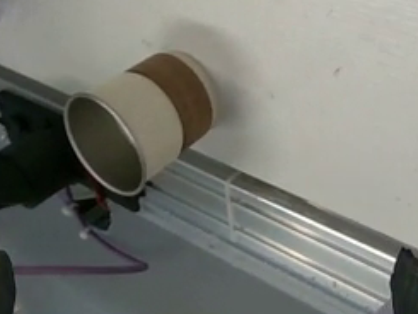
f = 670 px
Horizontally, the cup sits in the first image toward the left.
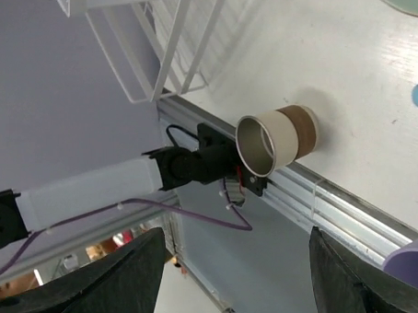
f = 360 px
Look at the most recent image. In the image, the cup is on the right.
